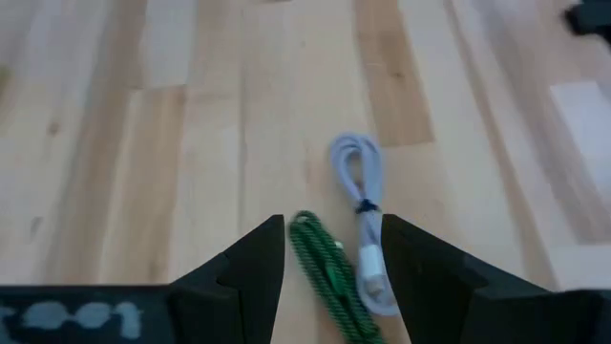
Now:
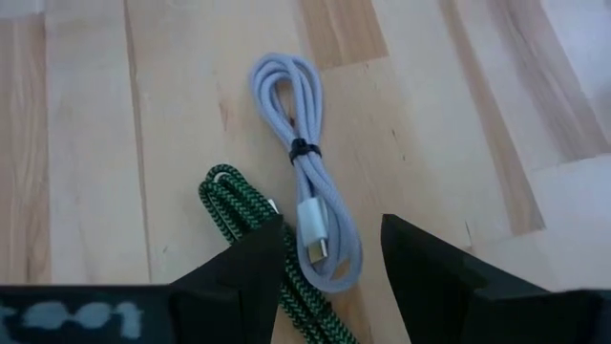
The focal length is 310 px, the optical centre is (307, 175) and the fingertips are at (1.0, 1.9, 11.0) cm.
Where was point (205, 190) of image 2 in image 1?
[292, 228]
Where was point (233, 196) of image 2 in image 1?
[312, 235]
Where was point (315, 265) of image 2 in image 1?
[372, 294]
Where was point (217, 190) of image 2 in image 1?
[301, 229]
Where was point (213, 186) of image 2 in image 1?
[298, 226]
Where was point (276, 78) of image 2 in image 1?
[349, 151]
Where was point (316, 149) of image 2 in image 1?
[377, 208]
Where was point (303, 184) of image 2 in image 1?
[365, 233]
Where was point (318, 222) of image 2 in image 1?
[376, 262]
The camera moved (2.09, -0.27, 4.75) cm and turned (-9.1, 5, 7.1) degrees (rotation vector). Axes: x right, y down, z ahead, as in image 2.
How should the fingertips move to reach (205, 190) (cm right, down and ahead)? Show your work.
Same point in image 1: (292, 228)
Lens distortion: small
With the camera's turn undone = (292, 228) rotated by (9.1, -5, -7.1) degrees = (269, 182)
Disparity in x = 269 - 205 = 64 px
Pixels from centre = 269 - 307 = -38 px
Depth = (focal length * move right - pixels from centre * move ahead) / disparity = (310 * 2.09 - (-38) * 4.75) / 64 = (647.9 - (-180.5)) / 64 = 828.4 / 64 = 12.9 cm
Right of the camera = (x - centre x) * depth / focal length = (205 - 307) * 12.9 / 310 = -4.2 cm
Down from the camera = (y - centre y) * depth / focal length = (190 - 175) * 12.9 / 310 = 0.6 cm
Offset = (right, down, depth) - fingertips = (-4.2, 0.6, 12.9) - (1.0, 1.9, 11.0) = (-5.2, -1.3, 1.9) cm
If I closed now, would that point be between the fingertips? no
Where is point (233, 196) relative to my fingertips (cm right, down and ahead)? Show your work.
Same point in image 1: (312, 235)
Lens distortion: small
With the camera's turn undone = (312, 235) rotated by (9.1, -5, -7.1) degrees = (289, 186)
Disparity in x = 289 - 233 = 56 px
Pixels from centre = 289 - 307 = -18 px
Depth = (focal length * move right - pixels from centre * move ahead) / disparity = (310 * 2.09 - (-18) * 4.75) / 56 = (647.9 - (-85.5)) / 56 = 733.4 / 56 = 13.1 cm
Right of the camera = (x - centre x) * depth / focal length = (233 - 307) * 13.1 / 310 = -3.1 cm
Down from the camera = (y - centre y) * depth / focal length = (196 - 175) * 13.1 / 310 = 0.9 cm
Offset = (right, down, depth) - fingertips = (-3.1, 0.9, 13.1) - (1.0, 1.9, 11.0) = (-4.1, -1.0, 2.1) cm
If I closed now, would that point be between the fingertips? no
